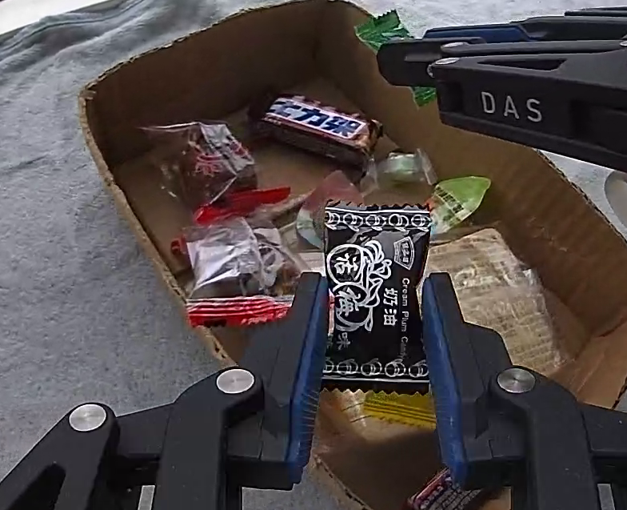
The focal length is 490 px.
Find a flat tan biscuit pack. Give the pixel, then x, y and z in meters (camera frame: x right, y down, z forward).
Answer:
(497,278), at (0.083, 0.012, 0.213)

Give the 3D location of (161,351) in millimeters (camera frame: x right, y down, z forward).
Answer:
(-72, 47, 223)

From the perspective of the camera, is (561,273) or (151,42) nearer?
(561,273)

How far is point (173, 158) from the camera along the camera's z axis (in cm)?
24.6

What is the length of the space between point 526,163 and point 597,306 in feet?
0.29

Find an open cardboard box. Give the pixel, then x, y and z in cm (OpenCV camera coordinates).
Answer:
[605,250], at (14.5, 0.3, 21.6)

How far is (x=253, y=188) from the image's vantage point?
239mm

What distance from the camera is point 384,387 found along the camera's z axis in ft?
0.38

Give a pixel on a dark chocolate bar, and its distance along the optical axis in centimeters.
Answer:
(317,130), 26.4 centimeters

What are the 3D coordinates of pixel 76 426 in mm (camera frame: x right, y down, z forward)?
(-39, 29, 71)

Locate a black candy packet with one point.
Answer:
[377, 298]

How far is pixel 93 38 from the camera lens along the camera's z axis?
1.038 ft

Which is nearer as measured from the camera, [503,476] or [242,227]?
[503,476]

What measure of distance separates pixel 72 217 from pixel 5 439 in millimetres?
125

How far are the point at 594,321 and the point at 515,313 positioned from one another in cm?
7.5

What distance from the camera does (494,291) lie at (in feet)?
0.68

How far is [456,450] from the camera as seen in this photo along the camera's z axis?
0.07m

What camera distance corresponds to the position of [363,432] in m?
0.18

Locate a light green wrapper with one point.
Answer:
[461, 199]

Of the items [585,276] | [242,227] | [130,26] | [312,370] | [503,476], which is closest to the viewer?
[503,476]

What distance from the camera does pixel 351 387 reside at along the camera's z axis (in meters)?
0.12

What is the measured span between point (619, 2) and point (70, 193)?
0.63m
